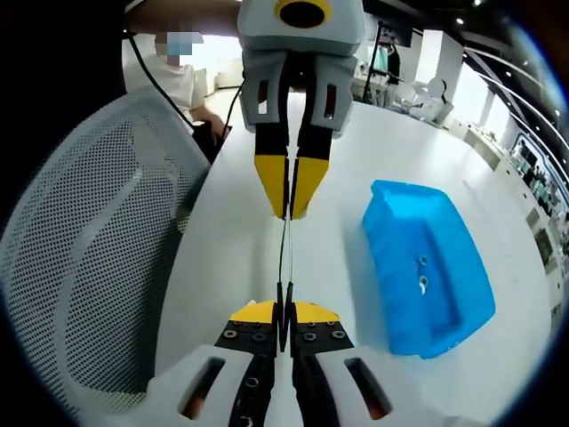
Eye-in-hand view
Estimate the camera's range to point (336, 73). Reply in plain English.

It's about 98 mm away.

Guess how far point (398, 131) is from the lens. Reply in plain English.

It's 435 mm away.

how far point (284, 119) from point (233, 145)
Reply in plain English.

219 mm

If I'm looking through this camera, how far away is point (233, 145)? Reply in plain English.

Maybe 301 mm.

